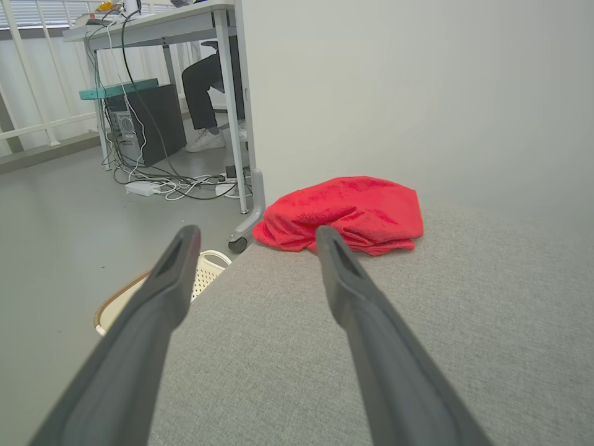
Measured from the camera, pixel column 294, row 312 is 12.6 in away.
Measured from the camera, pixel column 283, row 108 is 36.1 in away.
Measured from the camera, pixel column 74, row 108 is 94.6 in away.
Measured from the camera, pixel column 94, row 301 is 36.4 in away.
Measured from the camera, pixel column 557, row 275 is 13.4 in away.
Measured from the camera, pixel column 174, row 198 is 59.8 in away.
